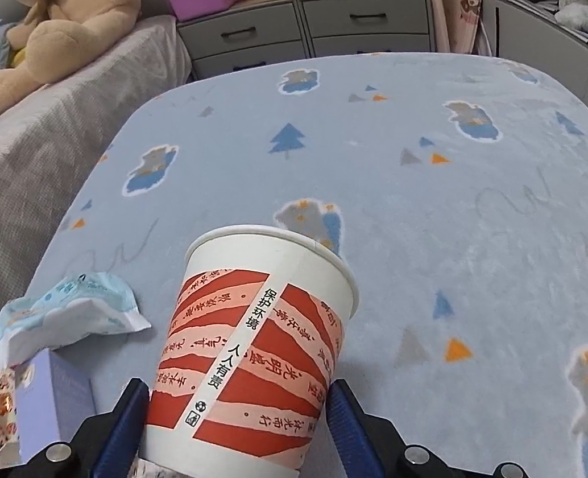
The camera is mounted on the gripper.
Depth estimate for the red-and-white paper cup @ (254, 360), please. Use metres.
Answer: 0.09 metres
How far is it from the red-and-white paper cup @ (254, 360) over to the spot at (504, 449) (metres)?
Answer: 0.14 metres
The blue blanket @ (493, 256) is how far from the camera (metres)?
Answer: 0.21 metres
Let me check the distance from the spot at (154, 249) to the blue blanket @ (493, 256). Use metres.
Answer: 0.25 metres
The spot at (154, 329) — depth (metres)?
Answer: 0.21 metres
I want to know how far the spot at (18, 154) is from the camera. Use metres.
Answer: 0.51 metres
